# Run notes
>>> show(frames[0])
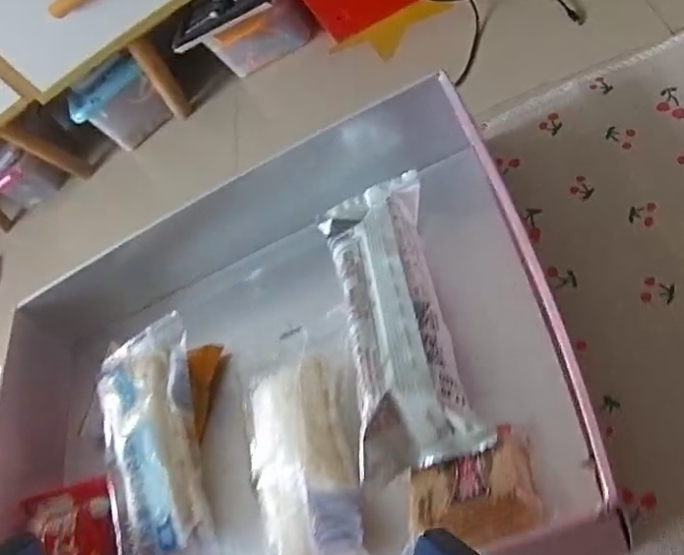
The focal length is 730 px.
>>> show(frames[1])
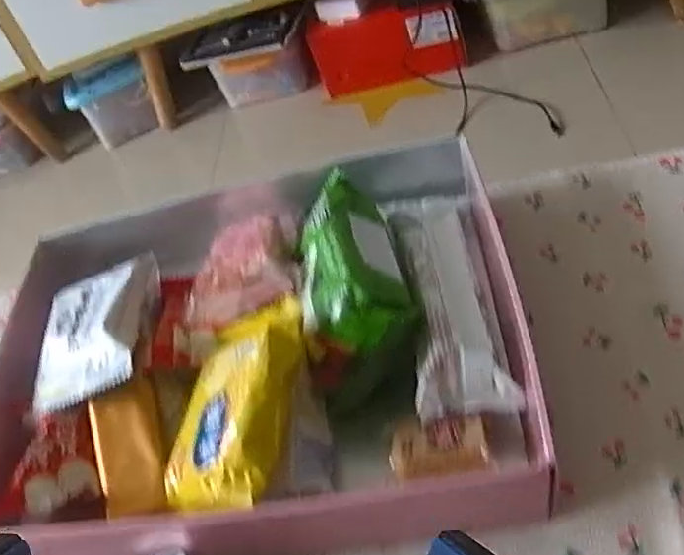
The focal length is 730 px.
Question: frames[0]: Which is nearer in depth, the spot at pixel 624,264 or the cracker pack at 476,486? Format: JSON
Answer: {"result": "cracker pack at 476,486"}

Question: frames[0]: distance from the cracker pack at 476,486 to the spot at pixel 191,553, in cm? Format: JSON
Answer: {"result_cm": 12.0}

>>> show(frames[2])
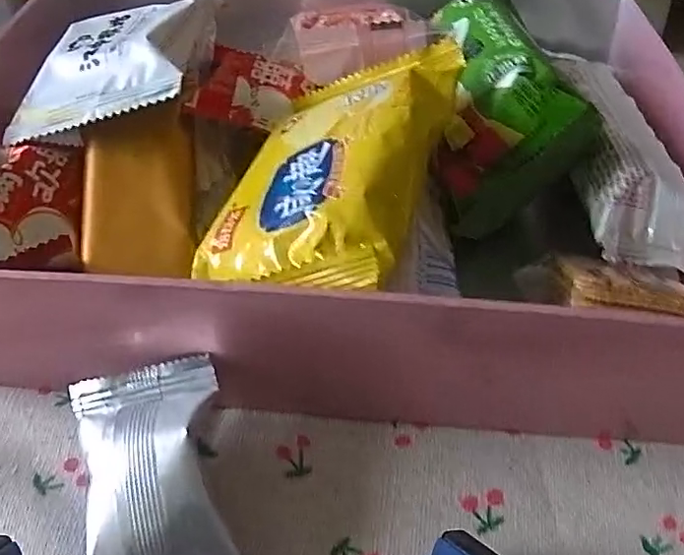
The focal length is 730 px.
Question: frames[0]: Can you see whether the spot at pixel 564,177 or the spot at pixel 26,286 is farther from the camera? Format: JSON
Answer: {"result": "spot at pixel 26,286"}

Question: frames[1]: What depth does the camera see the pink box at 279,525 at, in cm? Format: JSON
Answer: {"result_cm": 25.2}

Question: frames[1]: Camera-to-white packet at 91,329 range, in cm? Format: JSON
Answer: {"result_cm": 32.3}

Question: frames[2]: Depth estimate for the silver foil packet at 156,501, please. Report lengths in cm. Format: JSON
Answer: {"result_cm": 14.4}

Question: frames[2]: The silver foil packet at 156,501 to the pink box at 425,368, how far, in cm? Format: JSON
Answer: {"result_cm": 6.6}

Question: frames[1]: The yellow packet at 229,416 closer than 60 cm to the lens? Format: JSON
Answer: {"result": true}

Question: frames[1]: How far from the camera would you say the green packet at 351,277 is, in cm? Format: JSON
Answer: {"result_cm": 29.4}

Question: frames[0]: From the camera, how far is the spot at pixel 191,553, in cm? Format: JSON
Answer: {"result_cm": 25.8}

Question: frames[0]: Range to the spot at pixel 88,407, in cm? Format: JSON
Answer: {"result_cm": 35.0}

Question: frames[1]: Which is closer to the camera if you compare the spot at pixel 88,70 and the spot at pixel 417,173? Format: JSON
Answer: {"result": "spot at pixel 417,173"}

